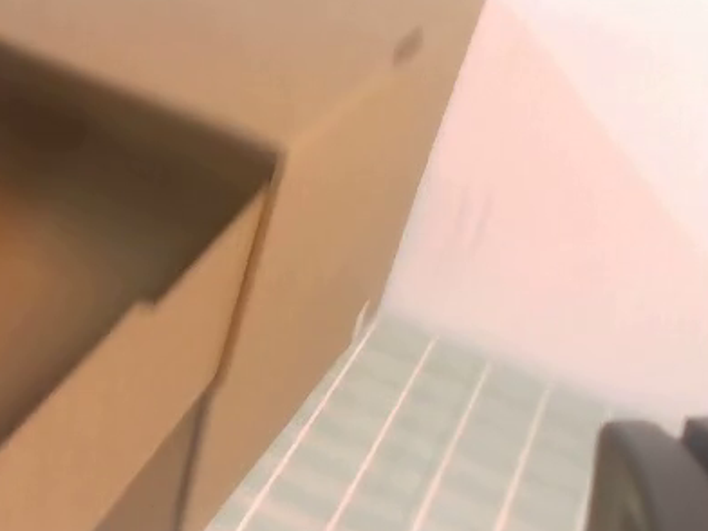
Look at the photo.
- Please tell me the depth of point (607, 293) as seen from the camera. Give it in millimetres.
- 830 mm, roughly.
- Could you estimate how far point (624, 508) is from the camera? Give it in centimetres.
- I'd say 10.6 cm.
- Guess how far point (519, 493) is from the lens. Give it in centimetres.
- It's 76.0 cm away.
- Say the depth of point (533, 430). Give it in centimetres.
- I'd estimate 82.8 cm.
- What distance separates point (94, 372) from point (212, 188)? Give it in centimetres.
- It comes to 29.5 cm.
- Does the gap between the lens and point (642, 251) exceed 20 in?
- Yes.
